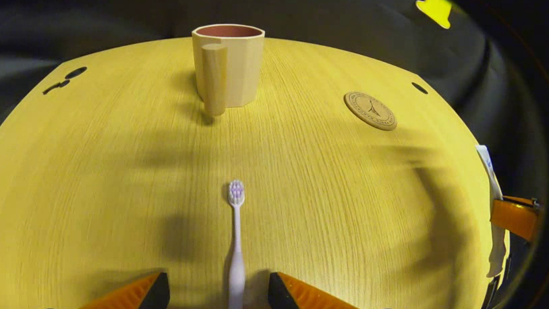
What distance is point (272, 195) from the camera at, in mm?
roughly 181 mm
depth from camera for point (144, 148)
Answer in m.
roughly 0.185 m
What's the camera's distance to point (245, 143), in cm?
roughly 21.4 cm
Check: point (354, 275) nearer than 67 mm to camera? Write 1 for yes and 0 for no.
0
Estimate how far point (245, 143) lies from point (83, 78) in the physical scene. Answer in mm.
roughly 358 mm
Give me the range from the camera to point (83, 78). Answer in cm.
roughly 26.6 cm
